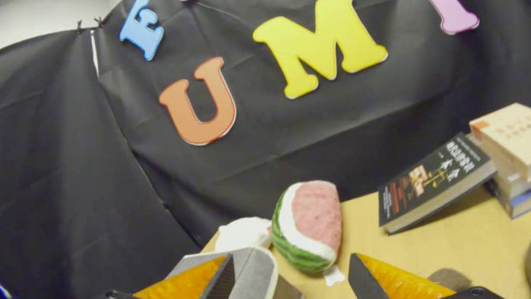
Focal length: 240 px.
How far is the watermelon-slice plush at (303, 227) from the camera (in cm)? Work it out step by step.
Physical span ≈ 14.6 cm
Opposite edges: (270, 227), (341, 227)
Span in the image = 341 − 270 = 71 px
Distance from the camera = focal length × physical span / span in the image = 240 × 14.6 / 71 = 49.4 cm
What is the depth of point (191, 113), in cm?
82.8
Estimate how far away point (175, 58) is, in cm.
78.7
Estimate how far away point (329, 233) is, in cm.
42.9
